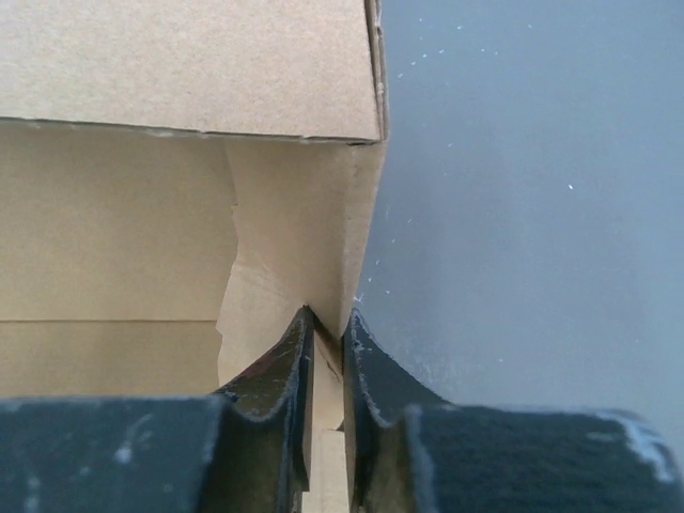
Question: The gripper needs to line up with the paper box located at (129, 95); what side-to-side move does that take (inches)?
Answer: left by 1.7 inches

Question: How far forward, along the gripper's axis, is the paper box from the tips of the jaws (inches)?
Answer: 0.3 inches

